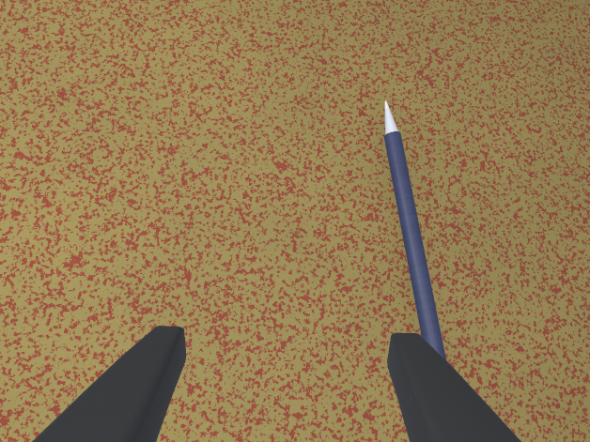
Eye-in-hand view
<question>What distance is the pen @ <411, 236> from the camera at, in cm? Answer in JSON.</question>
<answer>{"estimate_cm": 17.9}</answer>
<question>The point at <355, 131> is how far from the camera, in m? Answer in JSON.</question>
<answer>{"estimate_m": 0.198}</answer>
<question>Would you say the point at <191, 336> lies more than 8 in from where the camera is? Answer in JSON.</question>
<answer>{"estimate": false}</answer>
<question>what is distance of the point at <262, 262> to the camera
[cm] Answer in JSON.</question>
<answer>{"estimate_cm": 17.4}</answer>
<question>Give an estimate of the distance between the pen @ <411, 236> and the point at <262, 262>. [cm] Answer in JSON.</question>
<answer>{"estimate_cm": 6.6}</answer>
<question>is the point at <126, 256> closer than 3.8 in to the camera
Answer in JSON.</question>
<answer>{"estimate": false}</answer>
